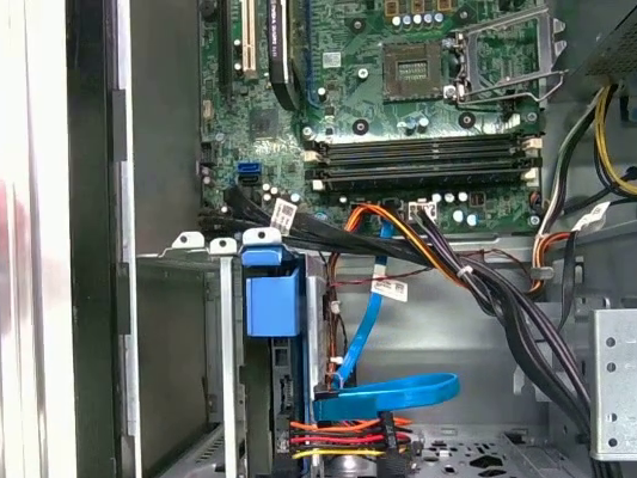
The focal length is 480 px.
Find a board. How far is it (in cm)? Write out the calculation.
Pixel: (350, 35)
Edges: (202, 117), (541, 117)
Apparent span = 541 - 202 = 339 px
Actual span ≈ 24.4 cm
Distance = focal length × actual span / apparent span = 480 × 24.4 / 339 = 34.5 cm
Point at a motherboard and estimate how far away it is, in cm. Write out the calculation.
Pixel: (398, 104)
Edges: (202, 117), (543, 117)
Apparent span = 543 - 202 = 341 px
Actual span ≈ 24.5 cm
Distance = focal length × actual span / apparent span = 480 × 24.5 / 341 = 34.5 cm
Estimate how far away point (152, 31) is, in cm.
25.9
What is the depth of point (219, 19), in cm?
35.2
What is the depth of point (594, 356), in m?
0.190
